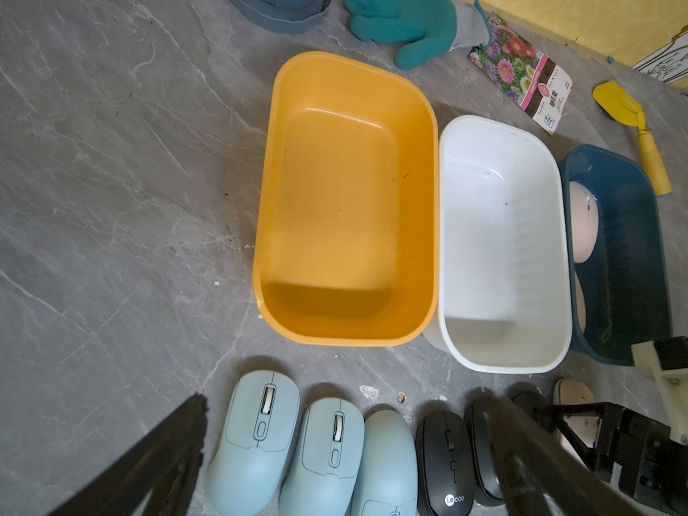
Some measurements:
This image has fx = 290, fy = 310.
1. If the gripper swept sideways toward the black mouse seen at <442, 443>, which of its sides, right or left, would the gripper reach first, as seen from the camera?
left
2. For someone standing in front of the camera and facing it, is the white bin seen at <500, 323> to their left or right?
left
